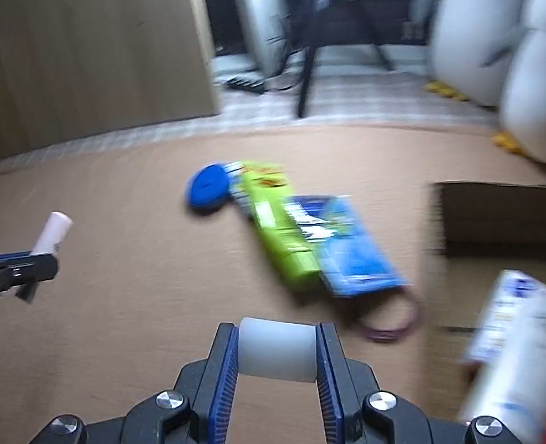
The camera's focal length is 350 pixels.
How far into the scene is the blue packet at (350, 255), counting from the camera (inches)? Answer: 10.1
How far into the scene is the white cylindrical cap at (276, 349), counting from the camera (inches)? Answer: 4.7
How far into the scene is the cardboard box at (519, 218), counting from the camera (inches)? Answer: 9.1
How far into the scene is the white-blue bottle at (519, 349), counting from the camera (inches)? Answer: 5.7
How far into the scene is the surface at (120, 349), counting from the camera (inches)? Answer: 10.0
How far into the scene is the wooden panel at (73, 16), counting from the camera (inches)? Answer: 15.0
